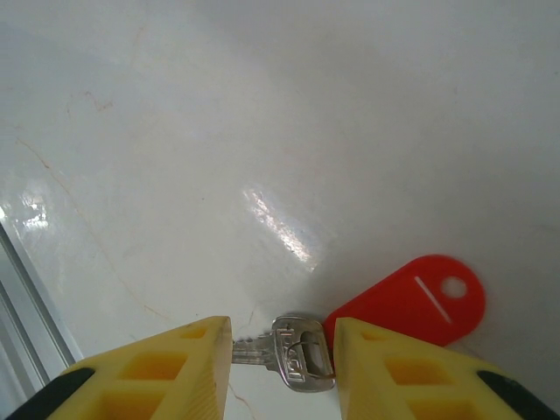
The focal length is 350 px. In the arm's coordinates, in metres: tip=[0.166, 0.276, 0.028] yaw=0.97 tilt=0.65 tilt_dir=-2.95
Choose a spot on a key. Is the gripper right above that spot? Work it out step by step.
Key: at (300, 353)
Going straight down, the gripper lands at: (305, 317)
Error right in the picture ≈ 0.000 m
Error up in the picture ≈ -0.010 m
Picture right, in the arm's axes = (cos(yaw), sin(yaw)) = (cos(0.97), sin(0.97)) = (0.565, 0.825)
Picture up, in the arm's axes = (-sin(yaw), cos(yaw)) = (-0.825, 0.565)
Move = error right × picture right + error up × picture up = 0.000 × (0.565, 0.825) + (-0.010) × (-0.825, 0.565) = (0.008, -0.006) m
Target = tip + move = (0.166, 0.276) + (0.008, -0.006) = (0.174, 0.270) m
Length of the move = √(0.008² + (-0.006)²) = 0.010 m
Lined up (within 0.02 m)? 0.010 < 0.02, so yes
